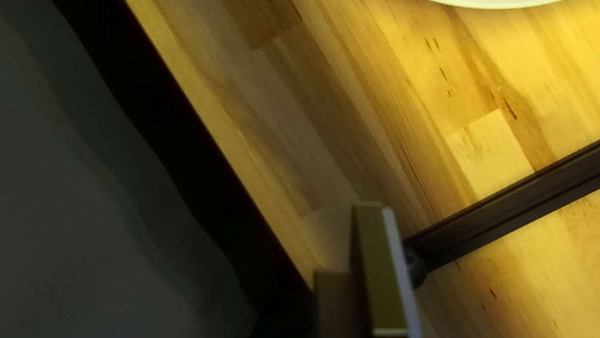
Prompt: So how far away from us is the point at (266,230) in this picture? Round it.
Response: ~0.52 m

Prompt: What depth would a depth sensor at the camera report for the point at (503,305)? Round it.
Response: ~0.49 m

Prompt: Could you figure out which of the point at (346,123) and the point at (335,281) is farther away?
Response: the point at (346,123)

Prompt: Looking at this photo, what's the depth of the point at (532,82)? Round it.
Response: ~0.45 m

